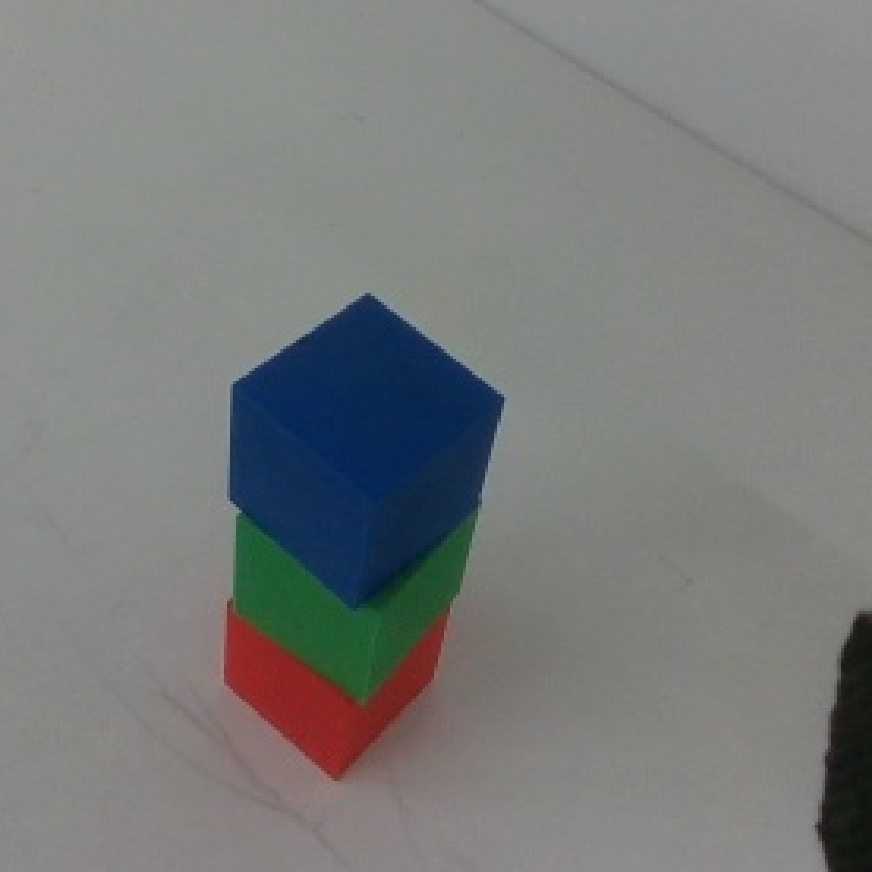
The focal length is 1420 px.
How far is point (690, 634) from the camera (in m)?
0.49
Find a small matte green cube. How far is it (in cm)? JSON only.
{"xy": [351, 640], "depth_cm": 38.4}
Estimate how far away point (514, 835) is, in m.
0.43
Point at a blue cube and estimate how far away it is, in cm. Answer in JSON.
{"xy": [366, 420], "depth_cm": 34.6}
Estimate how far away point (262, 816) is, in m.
0.43
